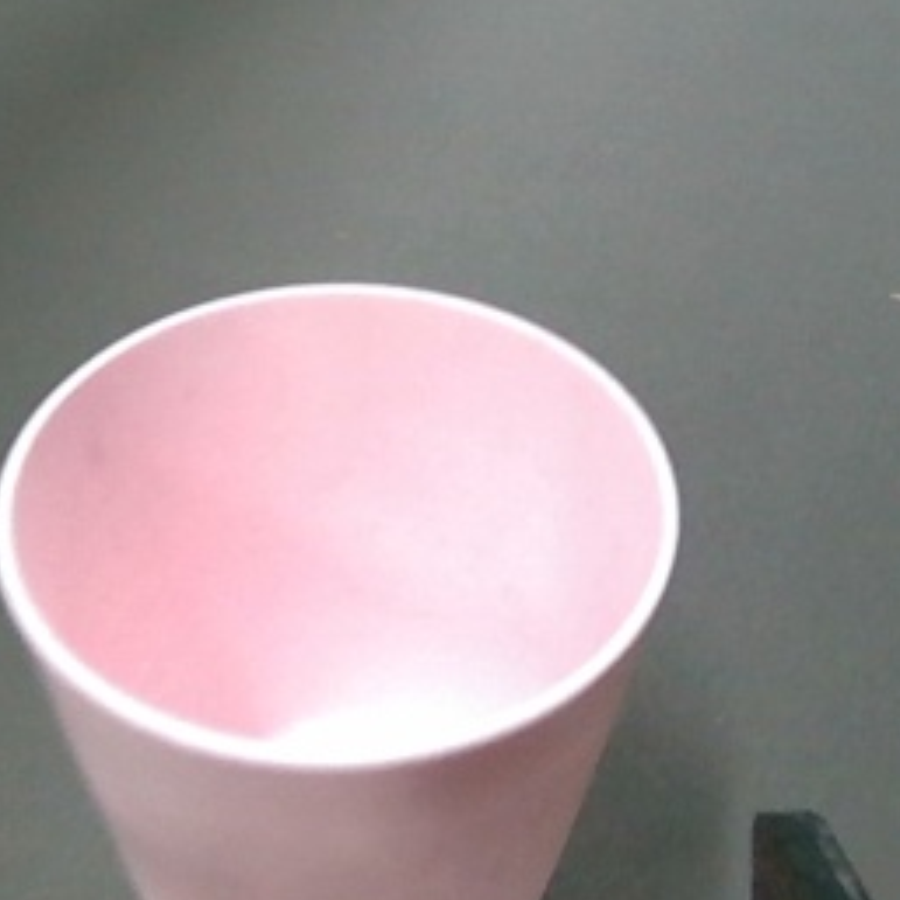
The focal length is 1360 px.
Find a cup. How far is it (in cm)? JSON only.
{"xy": [337, 537], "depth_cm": 19.4}
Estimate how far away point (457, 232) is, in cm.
34.6
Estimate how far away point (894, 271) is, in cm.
33.8
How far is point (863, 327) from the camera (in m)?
0.32
